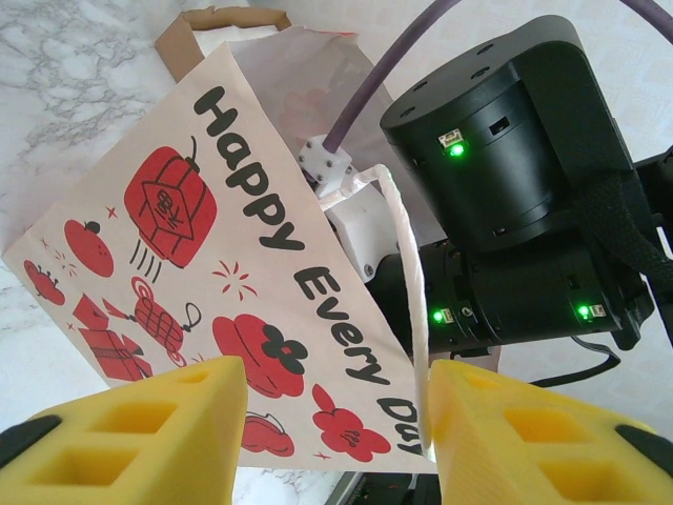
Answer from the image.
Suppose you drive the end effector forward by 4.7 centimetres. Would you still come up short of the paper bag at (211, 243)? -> yes
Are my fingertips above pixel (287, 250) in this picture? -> No.
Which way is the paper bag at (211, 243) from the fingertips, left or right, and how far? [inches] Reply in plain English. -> In the left-right direction, the paper bag at (211, 243) is displaced from the claw by 2.1 inches to the left.
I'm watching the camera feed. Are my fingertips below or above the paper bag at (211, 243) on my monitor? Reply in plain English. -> In the image, the fingertips are below the paper bag at (211, 243).
